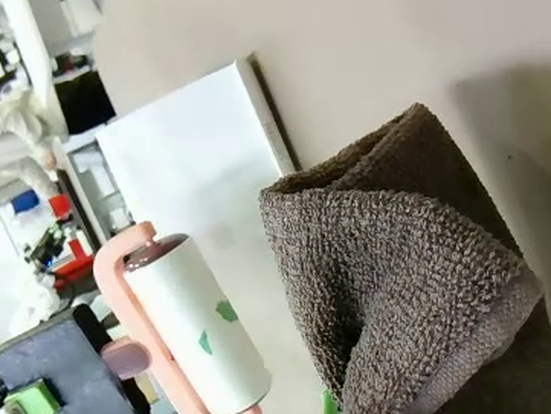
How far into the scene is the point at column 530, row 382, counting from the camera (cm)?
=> 14.7 cm
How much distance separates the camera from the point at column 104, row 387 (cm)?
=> 32.0 cm
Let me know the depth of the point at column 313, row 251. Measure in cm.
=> 13.0 cm
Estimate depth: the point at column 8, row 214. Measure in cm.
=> 533.5 cm
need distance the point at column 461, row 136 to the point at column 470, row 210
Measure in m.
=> 0.065 m
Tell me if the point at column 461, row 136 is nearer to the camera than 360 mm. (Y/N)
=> Y
